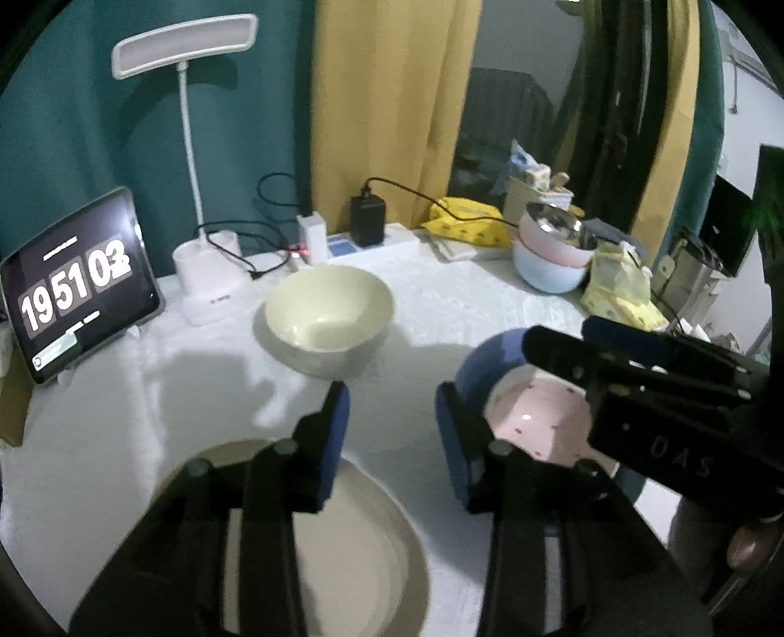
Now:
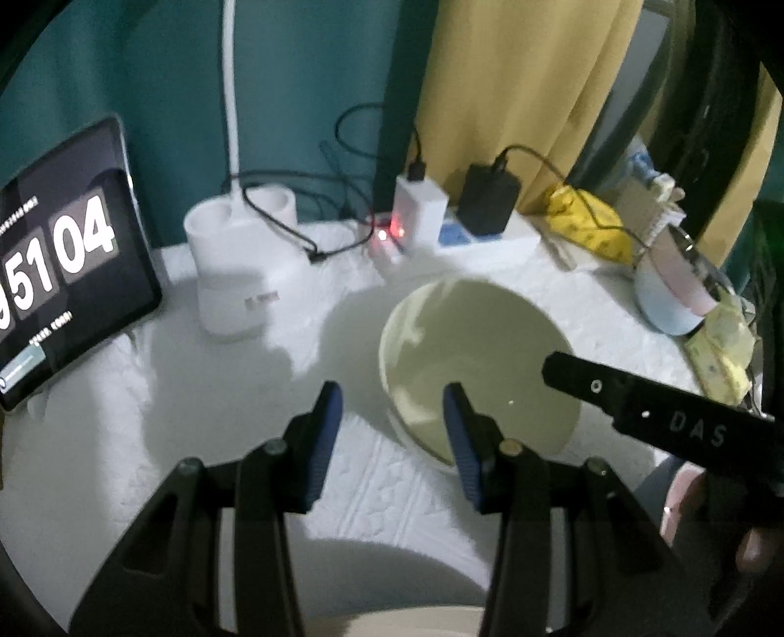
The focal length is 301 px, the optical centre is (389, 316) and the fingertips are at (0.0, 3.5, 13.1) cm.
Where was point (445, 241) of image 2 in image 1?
[337, 253]
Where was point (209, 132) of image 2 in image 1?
[184, 199]
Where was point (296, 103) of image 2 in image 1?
[233, 178]
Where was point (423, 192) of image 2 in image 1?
[309, 220]
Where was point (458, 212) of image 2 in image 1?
[351, 234]
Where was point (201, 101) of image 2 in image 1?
[177, 180]
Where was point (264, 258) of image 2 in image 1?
[221, 275]
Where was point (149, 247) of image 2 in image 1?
[151, 271]
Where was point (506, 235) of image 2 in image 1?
[387, 243]
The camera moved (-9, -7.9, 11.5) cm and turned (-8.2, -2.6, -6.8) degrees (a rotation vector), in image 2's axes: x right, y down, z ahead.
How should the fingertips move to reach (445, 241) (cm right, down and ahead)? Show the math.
Same point in image 1: (337, 253)
Lens distortion: small
With the camera's turn undone = (337, 253) rotated by (8.2, 2.6, 6.8) degrees = (360, 202)
Shift in x = 360 - 445 = -85 px
Pixels from centre = 360 - 389 = -29 px
Depth = (focal length * move right - pixels from centre * move ahead) / shift = (301 * (-9) - (-29) * 11.5) / (-85) = (-2709 - (-333.5)) / (-85) = -2375.5 / (-85) = 27.9 cm
Right of the camera: about 5.4 cm
Down from the camera: about -7.2 cm
From the fingertips = (right, down, depth) - fingertips = (5.4, -7.2, 27.9) - (0.0, 3.5, 13.1) = (5.4, -10.7, 14.8) cm
Between the fingers? no
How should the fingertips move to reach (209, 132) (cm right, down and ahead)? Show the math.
Same point in image 1: (184, 199)
Lens distortion: too large to triangulate
Depth: about 16.7 cm
Right of the camera: about -13.8 cm
Down from the camera: about -14.1 cm
From the fingertips = (right, down, depth) - fingertips = (-13.8, -14.1, 16.7) - (0.0, 3.5, 13.1) = (-13.8, -17.6, 3.6) cm
Between the fingers? no
